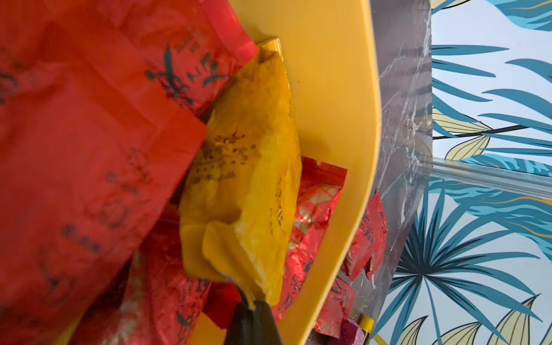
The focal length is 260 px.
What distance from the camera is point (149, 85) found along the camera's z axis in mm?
68

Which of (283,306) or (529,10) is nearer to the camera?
(283,306)

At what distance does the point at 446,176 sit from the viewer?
29.16 inches

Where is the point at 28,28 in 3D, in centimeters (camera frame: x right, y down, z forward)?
(-5.0, -2.7, 4.6)

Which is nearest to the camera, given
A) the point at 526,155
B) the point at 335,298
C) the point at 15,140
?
the point at 15,140

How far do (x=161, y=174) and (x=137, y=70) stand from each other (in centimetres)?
2.7

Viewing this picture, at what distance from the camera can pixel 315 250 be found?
0.452ft

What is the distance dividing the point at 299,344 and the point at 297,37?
0.132 meters

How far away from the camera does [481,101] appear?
546 mm

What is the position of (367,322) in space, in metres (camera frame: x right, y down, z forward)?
(0.155, 0.243, 0.473)

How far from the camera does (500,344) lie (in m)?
0.556

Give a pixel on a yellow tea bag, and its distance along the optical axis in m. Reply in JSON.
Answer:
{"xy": [241, 176], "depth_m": 0.077}

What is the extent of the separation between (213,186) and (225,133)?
0.019 metres

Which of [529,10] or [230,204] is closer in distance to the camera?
[230,204]

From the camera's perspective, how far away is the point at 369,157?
14.5cm

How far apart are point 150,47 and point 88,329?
84mm

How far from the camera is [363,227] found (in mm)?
277

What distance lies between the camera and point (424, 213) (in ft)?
2.397
